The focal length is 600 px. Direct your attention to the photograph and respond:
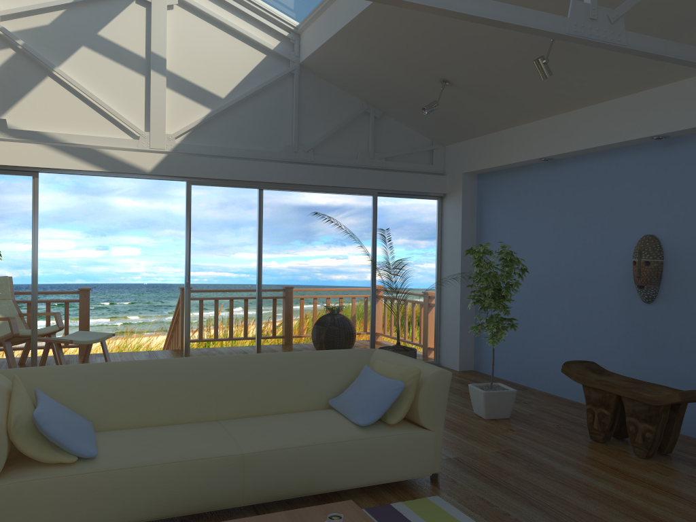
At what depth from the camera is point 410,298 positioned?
22.7 ft

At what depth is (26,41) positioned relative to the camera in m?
5.27

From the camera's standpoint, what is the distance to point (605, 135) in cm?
487

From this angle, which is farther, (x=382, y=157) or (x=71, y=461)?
(x=382, y=157)

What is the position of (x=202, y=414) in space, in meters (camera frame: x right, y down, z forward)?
(-0.83, 0.87, 3.43)

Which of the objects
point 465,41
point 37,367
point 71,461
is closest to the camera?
point 71,461

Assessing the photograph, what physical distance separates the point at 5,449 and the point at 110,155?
3.50 meters

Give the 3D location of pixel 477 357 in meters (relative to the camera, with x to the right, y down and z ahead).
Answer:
(1.44, 1.08, 6.72)

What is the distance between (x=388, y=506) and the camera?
10.0 ft

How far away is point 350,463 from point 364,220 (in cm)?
381

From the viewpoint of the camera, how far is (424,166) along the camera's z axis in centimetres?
687

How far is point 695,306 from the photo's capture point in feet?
14.3

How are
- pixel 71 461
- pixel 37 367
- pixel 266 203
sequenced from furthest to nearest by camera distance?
pixel 266 203 → pixel 37 367 → pixel 71 461

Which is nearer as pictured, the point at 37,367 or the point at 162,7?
the point at 37,367

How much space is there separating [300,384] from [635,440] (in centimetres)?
222

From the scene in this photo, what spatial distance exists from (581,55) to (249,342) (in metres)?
3.95

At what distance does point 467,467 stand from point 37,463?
7.74 feet

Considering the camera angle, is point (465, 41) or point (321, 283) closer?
point (465, 41)

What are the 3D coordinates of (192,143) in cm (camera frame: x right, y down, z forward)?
(-151, -114, 587)

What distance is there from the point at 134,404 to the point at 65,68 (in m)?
3.54

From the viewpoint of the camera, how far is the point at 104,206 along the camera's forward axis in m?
11.6

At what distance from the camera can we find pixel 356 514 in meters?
2.50

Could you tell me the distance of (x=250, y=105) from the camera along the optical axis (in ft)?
20.0
